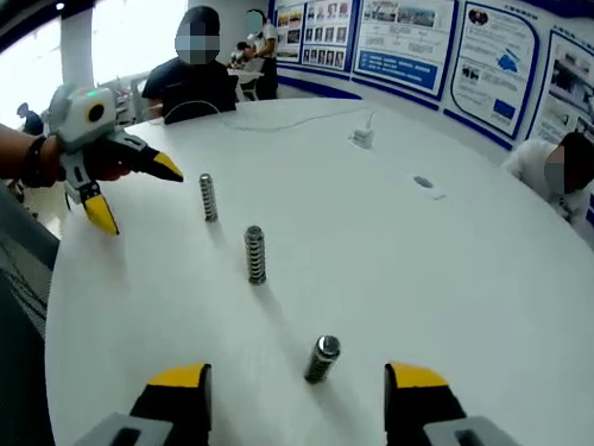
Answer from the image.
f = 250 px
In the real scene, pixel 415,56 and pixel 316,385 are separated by 2589 millimetres, point to point.
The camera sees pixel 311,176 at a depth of 389 millimetres.
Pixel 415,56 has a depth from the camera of 1776 millimetres.
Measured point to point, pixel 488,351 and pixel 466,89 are 2180 millimetres apart.
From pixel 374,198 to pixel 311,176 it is 103 millimetres.
